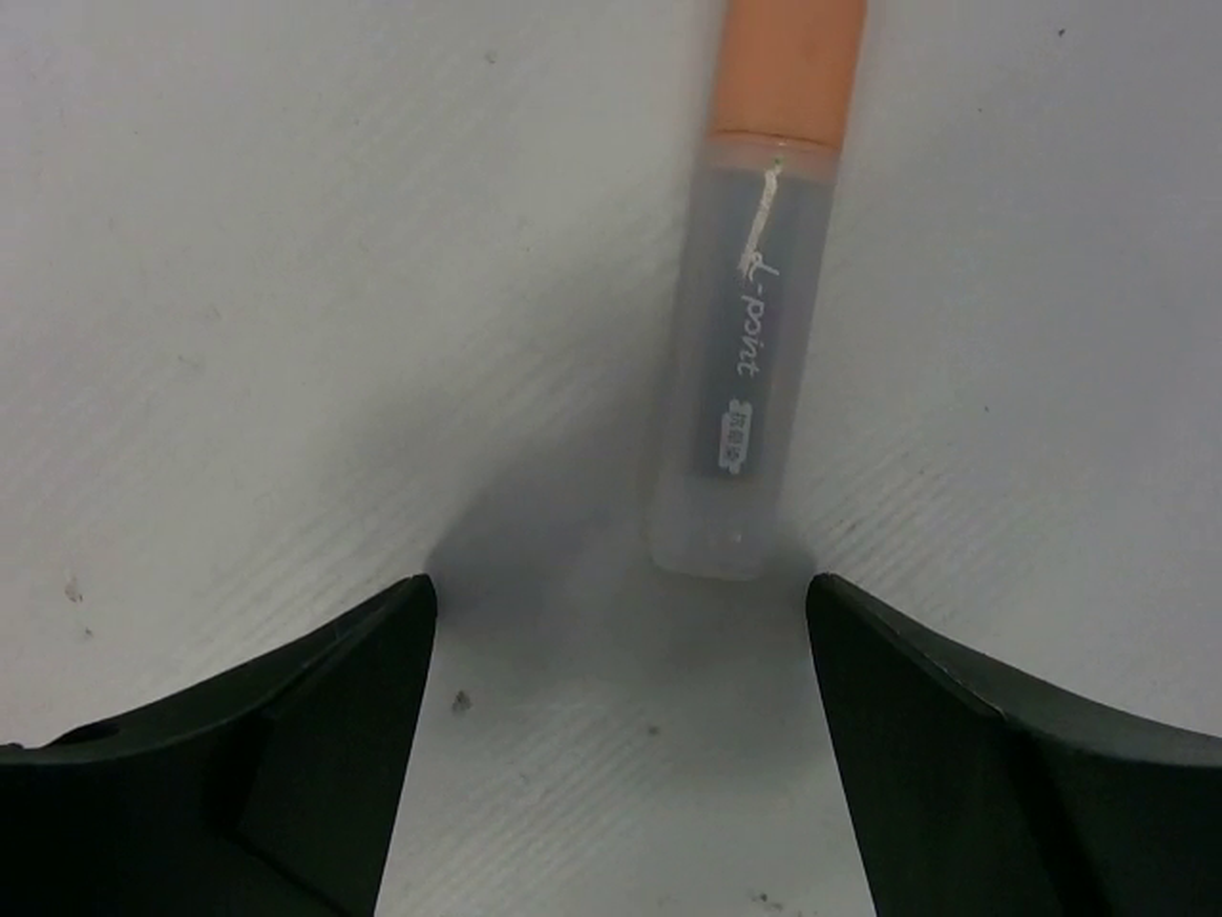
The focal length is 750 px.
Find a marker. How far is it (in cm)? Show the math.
Pixel: (770, 157)
Edge pixels: (681, 270), (815, 293)
Span in pixels = √((815 - 681)² + (293 - 270)²) = 136 px
Real span ≈ 2.5 cm
Distance = focal length × real span / span in pixels = 750 × 2.5 / 136 = 13.8 cm
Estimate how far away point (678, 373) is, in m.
0.14
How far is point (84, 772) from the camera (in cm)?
5.3
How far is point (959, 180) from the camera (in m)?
0.14
